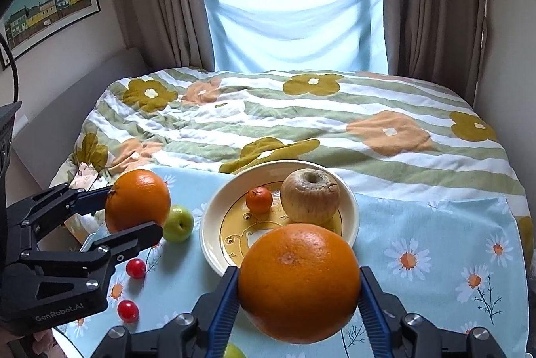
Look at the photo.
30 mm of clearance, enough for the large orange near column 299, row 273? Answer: no
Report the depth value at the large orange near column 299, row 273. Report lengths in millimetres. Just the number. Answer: 93
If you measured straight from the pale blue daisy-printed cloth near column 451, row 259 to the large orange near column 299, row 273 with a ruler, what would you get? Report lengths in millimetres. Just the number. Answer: 268
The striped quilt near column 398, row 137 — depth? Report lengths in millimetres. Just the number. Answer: 707
